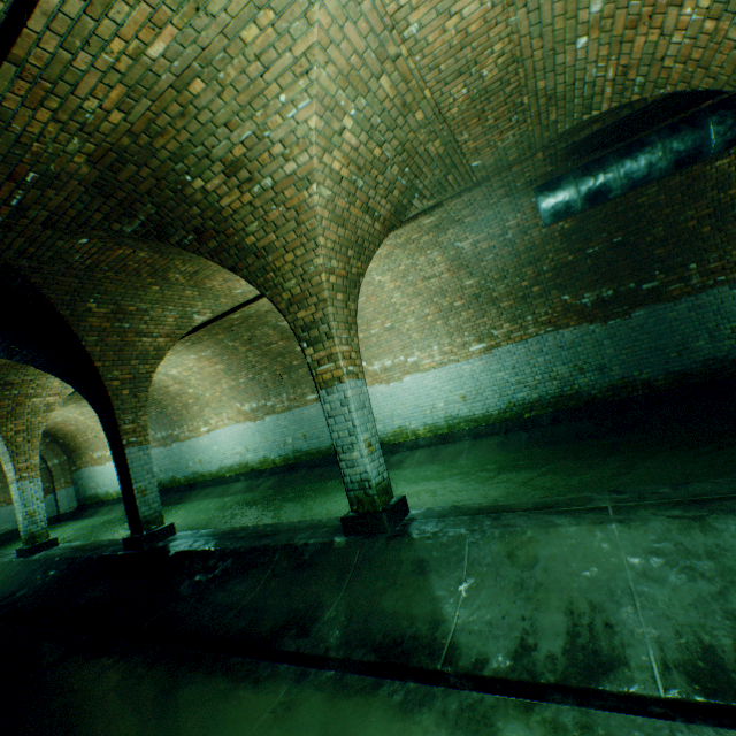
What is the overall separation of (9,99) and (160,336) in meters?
5.00

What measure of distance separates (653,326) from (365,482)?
21.1 feet

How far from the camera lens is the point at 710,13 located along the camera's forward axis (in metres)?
2.79

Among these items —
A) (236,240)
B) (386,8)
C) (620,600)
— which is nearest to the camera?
(620,600)

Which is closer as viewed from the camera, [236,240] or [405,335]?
[236,240]

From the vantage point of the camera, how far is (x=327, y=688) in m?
2.77

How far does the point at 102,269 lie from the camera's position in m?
5.39

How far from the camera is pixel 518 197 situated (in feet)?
21.6

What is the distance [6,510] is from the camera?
16.1 meters

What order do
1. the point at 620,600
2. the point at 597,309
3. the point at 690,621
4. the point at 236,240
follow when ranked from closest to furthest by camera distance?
the point at 690,621, the point at 620,600, the point at 236,240, the point at 597,309

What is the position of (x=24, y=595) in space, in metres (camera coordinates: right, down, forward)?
(-6.43, 4.26, 6.90)

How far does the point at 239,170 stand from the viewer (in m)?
3.66

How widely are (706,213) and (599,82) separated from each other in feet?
13.9

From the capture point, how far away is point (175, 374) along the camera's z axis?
12305 mm

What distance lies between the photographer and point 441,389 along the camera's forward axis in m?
9.05

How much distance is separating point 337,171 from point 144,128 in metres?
1.75

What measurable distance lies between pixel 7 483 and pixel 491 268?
21.8 metres

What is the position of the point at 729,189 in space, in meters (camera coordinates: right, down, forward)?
(6.04, -2.99, 6.14)

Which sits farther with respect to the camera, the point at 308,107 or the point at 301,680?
the point at 308,107

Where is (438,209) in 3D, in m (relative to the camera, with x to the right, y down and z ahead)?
(1.18, -2.64, 6.14)

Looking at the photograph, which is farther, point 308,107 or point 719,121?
point 719,121

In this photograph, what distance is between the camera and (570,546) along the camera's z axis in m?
3.08

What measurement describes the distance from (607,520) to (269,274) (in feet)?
14.0
